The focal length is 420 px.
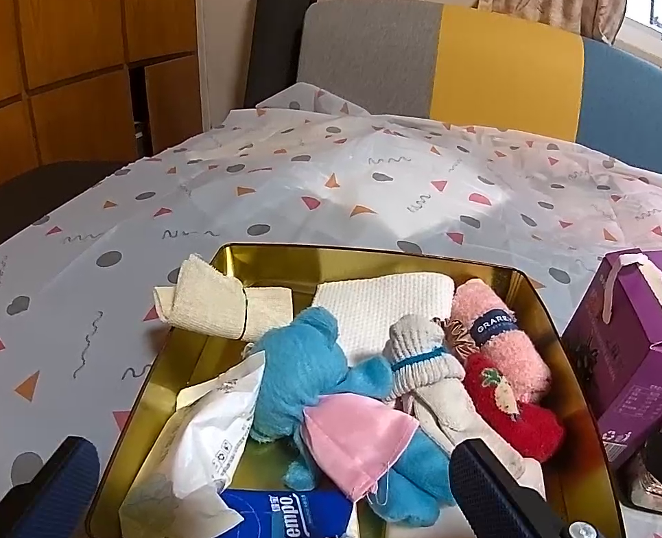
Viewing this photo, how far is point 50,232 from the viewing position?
49.3 centimetres

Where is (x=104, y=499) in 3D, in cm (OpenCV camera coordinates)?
(-10.8, 11.2, 16.1)

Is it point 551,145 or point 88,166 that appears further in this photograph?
point 551,145

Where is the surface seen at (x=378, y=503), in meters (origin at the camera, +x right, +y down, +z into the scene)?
(0.027, 0.115, 0.186)

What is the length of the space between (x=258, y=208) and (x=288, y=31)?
858 mm

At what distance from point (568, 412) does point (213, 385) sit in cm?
24.1

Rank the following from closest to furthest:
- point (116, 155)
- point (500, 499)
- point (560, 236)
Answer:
1. point (500, 499)
2. point (560, 236)
3. point (116, 155)

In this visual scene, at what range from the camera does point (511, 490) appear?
79 millimetres

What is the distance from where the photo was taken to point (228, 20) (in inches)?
51.17

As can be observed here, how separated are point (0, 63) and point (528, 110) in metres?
1.249

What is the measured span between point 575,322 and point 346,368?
0.635ft

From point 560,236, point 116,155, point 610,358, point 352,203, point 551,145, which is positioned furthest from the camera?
point 116,155

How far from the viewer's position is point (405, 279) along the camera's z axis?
0.357 metres

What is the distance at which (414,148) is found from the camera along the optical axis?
0.684 metres

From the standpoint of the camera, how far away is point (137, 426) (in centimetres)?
20.3

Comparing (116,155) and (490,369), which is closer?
(490,369)

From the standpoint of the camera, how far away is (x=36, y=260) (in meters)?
0.427

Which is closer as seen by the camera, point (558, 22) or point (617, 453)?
point (617, 453)

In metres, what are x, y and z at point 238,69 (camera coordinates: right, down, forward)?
(-0.311, -0.734, 1.389)

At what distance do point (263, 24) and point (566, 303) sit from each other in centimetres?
115.0

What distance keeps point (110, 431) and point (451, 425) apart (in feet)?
0.737

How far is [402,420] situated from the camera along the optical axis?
217mm

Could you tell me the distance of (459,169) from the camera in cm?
66.2
